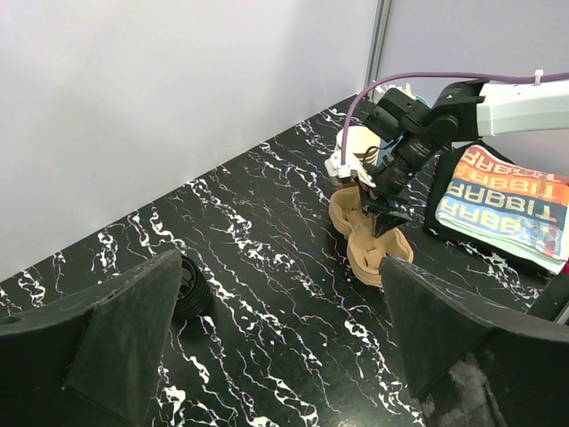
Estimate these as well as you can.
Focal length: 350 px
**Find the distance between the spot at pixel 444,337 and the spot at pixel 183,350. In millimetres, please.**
581mm

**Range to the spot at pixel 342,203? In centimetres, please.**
73.0cm

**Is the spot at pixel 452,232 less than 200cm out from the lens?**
yes

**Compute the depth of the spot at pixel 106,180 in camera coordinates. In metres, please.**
0.703m

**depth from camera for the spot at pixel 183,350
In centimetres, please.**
59.3cm

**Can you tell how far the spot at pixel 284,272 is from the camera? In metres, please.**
0.686m

